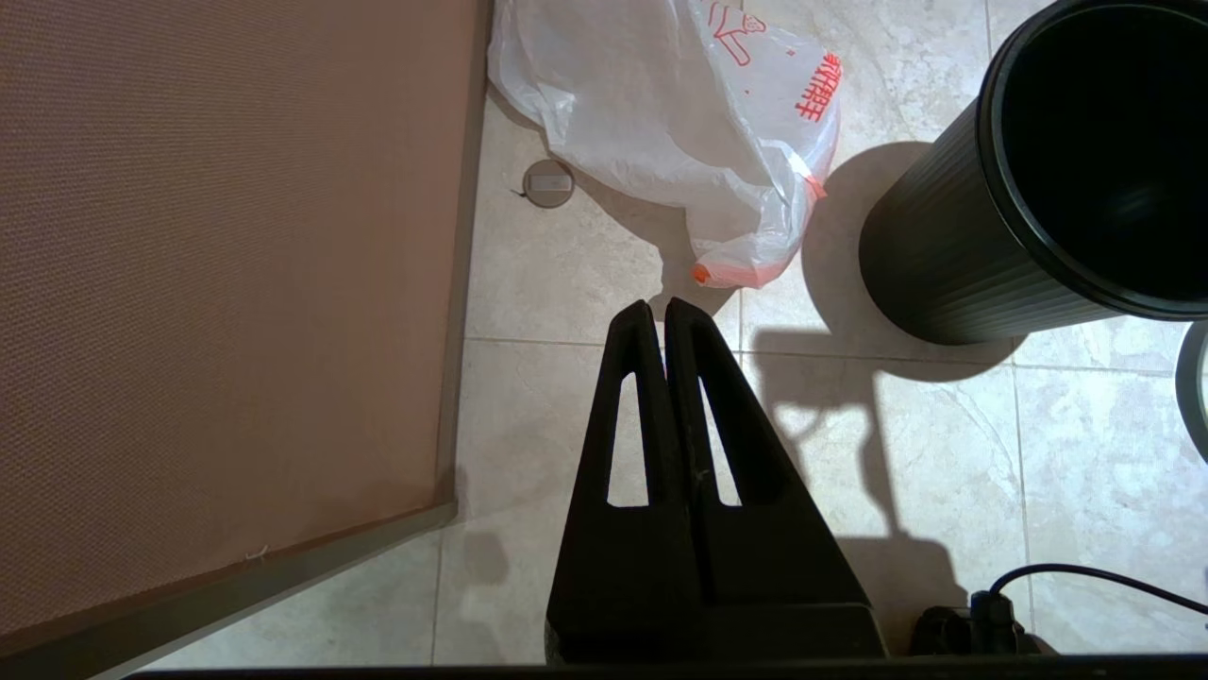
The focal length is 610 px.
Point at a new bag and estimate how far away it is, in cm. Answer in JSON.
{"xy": [661, 105], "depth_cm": 58.3}
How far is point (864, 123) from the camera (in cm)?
73.2
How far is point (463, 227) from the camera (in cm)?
64.8
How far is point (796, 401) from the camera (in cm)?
65.1
